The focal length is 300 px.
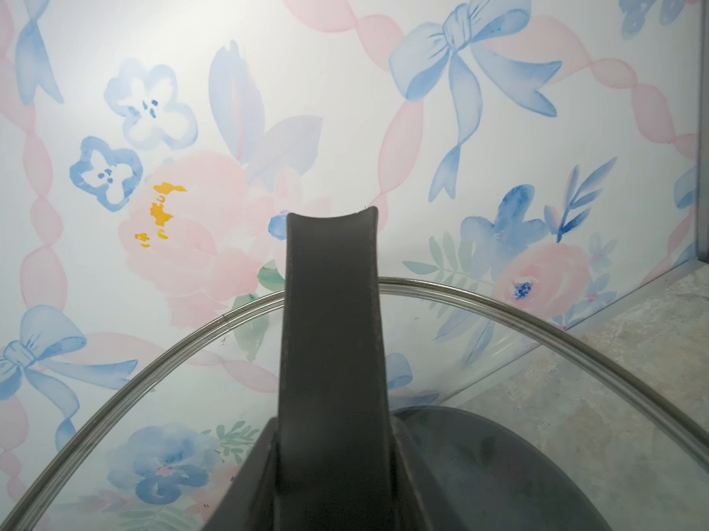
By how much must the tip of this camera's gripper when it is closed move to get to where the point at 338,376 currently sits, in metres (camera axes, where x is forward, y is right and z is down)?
(-0.006, -0.001, -0.020)

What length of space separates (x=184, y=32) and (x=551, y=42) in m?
0.355

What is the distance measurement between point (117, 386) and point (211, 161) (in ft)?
0.953

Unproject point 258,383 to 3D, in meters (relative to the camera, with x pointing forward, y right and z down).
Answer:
(0.398, -0.132, 0.150)

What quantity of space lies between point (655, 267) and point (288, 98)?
0.554m

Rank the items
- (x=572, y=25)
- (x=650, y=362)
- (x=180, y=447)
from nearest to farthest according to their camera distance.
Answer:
1. (x=572, y=25)
2. (x=650, y=362)
3. (x=180, y=447)

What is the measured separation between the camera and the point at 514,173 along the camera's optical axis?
0.361 m

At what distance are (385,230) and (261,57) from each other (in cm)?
20.4

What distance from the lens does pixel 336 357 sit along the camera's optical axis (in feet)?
0.302

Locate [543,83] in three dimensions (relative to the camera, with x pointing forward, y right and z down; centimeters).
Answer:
(32.9, 20.1, -18.2)

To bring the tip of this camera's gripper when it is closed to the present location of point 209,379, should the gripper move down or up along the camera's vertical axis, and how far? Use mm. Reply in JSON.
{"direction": "down", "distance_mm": 89}

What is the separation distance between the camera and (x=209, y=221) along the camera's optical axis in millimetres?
311

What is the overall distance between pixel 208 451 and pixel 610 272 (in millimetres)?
628

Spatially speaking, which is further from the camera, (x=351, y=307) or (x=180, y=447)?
(x=180, y=447)

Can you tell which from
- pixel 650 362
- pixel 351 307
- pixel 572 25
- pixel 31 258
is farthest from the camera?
pixel 650 362

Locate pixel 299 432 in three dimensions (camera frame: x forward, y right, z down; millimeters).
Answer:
(80, -15, 42)

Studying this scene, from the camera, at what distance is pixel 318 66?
0.281m

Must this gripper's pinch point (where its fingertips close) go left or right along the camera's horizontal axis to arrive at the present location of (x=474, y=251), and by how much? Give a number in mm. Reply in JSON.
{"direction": "right", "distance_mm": 157}

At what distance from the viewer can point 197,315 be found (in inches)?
13.62

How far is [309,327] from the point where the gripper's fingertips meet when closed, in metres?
0.034

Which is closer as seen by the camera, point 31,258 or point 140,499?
point 31,258

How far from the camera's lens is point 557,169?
1.215ft

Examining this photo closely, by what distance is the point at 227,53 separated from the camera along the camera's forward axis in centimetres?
26.3

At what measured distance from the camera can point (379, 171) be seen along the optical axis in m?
0.329

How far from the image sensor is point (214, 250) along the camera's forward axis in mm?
323

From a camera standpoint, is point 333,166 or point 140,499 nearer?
point 333,166

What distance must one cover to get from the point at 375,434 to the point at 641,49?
474mm
